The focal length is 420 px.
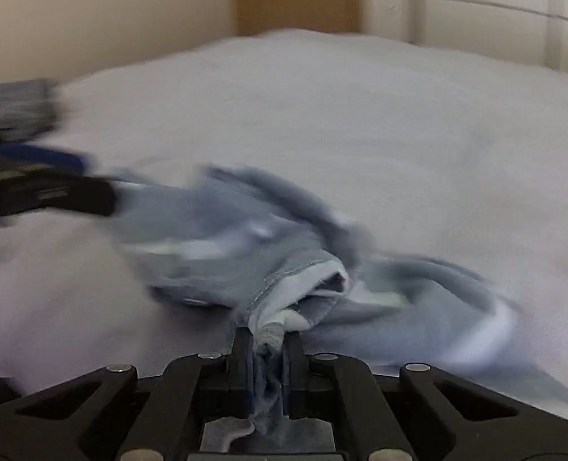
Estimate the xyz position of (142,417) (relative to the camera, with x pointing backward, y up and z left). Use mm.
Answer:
(-66, -33, 25)

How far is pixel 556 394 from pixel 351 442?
183 millimetres

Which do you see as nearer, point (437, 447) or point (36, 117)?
point (437, 447)

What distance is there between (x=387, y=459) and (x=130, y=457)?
39 millimetres

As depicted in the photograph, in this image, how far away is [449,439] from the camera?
6.1cm

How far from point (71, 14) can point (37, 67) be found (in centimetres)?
27.3

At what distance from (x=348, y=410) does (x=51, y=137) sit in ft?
1.82

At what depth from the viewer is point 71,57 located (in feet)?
4.89

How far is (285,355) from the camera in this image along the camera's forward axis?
10.5 centimetres

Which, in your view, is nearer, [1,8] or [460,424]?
[460,424]

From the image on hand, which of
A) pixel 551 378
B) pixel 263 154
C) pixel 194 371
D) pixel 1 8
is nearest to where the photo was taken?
pixel 194 371

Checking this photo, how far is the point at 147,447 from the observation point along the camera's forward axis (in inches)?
2.25

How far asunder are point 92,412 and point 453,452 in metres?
0.06

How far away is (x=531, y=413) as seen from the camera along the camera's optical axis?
0.206 feet

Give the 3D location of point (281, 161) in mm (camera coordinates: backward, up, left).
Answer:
(-423, 70, 3)

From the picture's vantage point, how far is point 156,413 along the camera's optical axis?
0.07m

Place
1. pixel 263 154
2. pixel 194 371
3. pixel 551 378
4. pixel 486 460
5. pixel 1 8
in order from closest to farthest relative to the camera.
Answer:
pixel 486 460
pixel 194 371
pixel 551 378
pixel 263 154
pixel 1 8

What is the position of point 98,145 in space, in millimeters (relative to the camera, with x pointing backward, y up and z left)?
(-469, 106, 225)

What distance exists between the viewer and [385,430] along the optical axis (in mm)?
63

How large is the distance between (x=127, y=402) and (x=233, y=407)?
0.02 meters

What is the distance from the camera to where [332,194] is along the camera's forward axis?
36.1cm

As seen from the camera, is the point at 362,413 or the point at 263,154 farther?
the point at 263,154

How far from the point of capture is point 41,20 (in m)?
1.31
